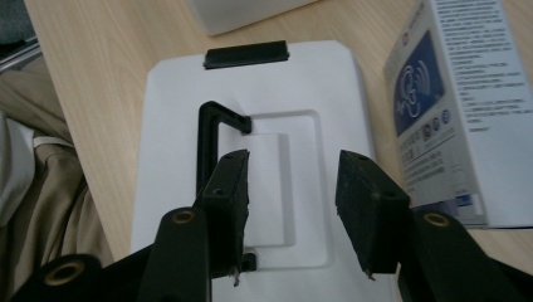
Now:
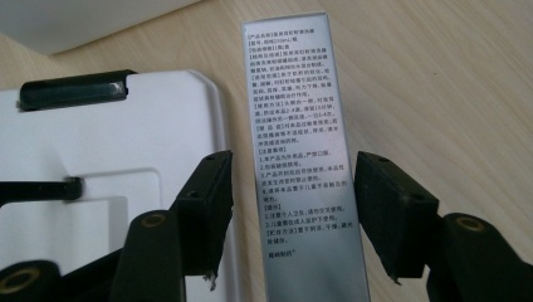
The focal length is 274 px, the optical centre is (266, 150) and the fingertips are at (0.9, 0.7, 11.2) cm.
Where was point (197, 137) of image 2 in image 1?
[348, 89]
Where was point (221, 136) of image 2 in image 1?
[364, 91]
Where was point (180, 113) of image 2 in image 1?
[333, 71]
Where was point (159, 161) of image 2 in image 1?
[317, 105]
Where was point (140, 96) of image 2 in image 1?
[298, 58]
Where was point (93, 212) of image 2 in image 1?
[265, 142]
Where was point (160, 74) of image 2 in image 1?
[314, 42]
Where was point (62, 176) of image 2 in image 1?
[242, 113]
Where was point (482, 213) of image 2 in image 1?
out of view
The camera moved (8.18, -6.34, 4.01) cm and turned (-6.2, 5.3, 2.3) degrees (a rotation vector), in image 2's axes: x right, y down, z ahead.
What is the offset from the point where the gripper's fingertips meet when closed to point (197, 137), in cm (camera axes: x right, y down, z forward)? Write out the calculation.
Same point in image 1: (348, 89)
Lens distortion: small
With the camera's turn undone = (348, 89) rotated by (6.2, -5.3, -2.3) degrees = (320, 56)
Parallax in x = 320 - 197 = 123 px
Pixels from centre = 320 - 266 = 54 px
Depth = (focal length * move right - pixels from centre * move ahead) / parallax = (274 * 8.18 - 54 * 4.01) / 123 = (2241.32 - 216.54) / 123 = 2024.78 / 123 = 16.5 cm
Right of the camera = (x - centre x) * depth / focal length = (197 - 266) * 16.5 / 274 = -4.2 cm
Down from the camera = (y - centre y) * depth / focal length = (137 - 150) * 16.5 / 274 = -0.8 cm
From the fingertips = (right, down, depth) - fingertips = (-4.2, -0.8, 16.5) - (0.9, 0.7, 11.2) = (-5.1, -1.5, 5.3) cm
Between the fingers? no
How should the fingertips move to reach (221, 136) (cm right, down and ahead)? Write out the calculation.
Same point in image 1: (364, 91)
Lens distortion: small
With the camera's turn undone = (364, 91) rotated by (6.2, -5.3, -2.3) degrees = (336, 58)
Parallax in x = 336 - 221 = 115 px
Pixels from centre = 336 - 266 = 70 px
Depth = (focal length * move right - pixels from centre * move ahead) / parallax = (274 * 8.18 - 70 * 4.01) / 115 = (2241.32 - 280.7) / 115 = 1960.62 / 115 = 17.0 cm
Right of the camera = (x - centre x) * depth / focal length = (221 - 266) * 17.0 / 274 = -2.8 cm
Down from the camera = (y - centre y) * depth / focal length = (136 - 150) * 17.0 / 274 = -0.9 cm
From the fingertips = (right, down, depth) - fingertips = (-2.8, -0.9, 17.0) - (0.9, 0.7, 11.2) = (-3.7, -1.6, 5.8) cm
Between the fingers? no
